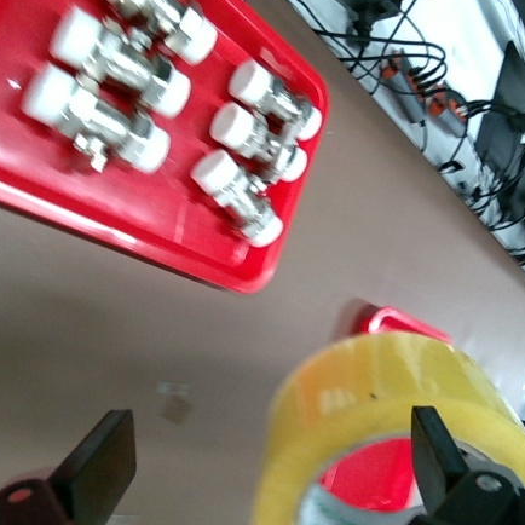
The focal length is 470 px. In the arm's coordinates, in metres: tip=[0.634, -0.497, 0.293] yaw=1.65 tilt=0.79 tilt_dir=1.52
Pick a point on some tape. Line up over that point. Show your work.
Tape: at (351, 398)
Where the gripper would land: (29, 275)
Error right in the picture: about 0.069 m
Error up in the picture: about -0.030 m
Picture right, in the arm's axes = (cos(yaw), sin(yaw)) = (cos(1.65), sin(1.65)) = (-0.079, 0.997)
Picture up, in the arm's axes = (-sin(yaw), cos(yaw)) = (-0.997, -0.079)
Move = error right * picture right + error up * picture up = 0.069 * (-0.079, 0.997) + (-0.030) * (-0.997, -0.079) = (0.024, 0.071) m
Goal = tip + move = (0.634, -0.497) + (0.024, 0.071) = (0.658, -0.426) m
Distance to move = sqrt(0.024^2 + 0.071^2) = 0.075 m
Lined up before the move (within 0.02 m)? 0.075 >= 0.02, so no
